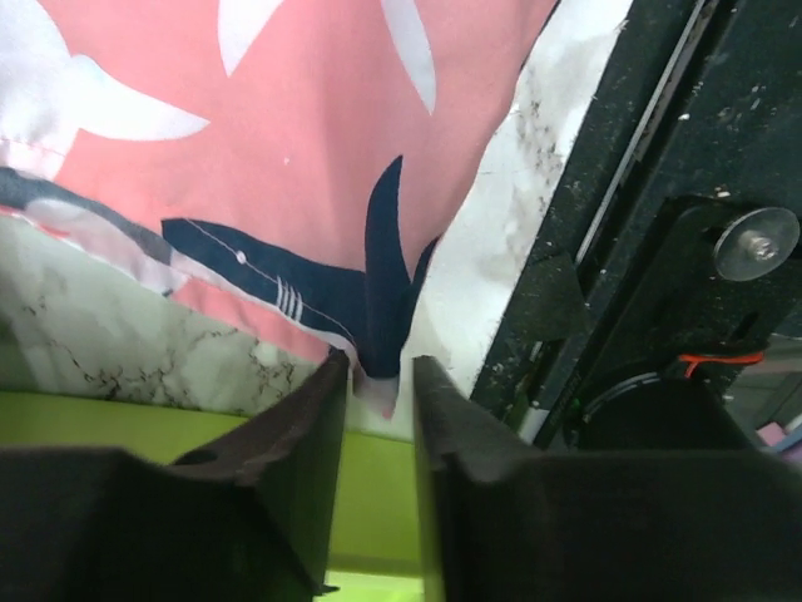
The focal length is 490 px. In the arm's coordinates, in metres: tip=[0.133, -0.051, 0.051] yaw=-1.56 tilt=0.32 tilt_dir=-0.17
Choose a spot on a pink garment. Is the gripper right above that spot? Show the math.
Pink garment: pixel (307, 134)
Where the gripper would land: (381, 304)
Error right in the image ≈ -0.020 m
Error up in the image ≈ 0.060 m
Image right, in the arm's axes = (cos(yaw), sin(yaw)) = (cos(-1.56), sin(-1.56)) = (0.011, -1.000)
Image up, in the arm's axes = (-sin(yaw), cos(yaw)) = (1.000, 0.011)
Move = error right · image right + error up · image up = -0.020 · (0.011, -1.000) + 0.060 · (1.000, 0.011) = (0.060, 0.021) m
New position = tip + move = (0.133, -0.051) + (0.060, 0.021) = (0.193, -0.030) m
Distance to move = √(0.060² + 0.021²) = 0.064 m
Lined up (within 0.02 m)? 0.064 ≥ 0.02, so no
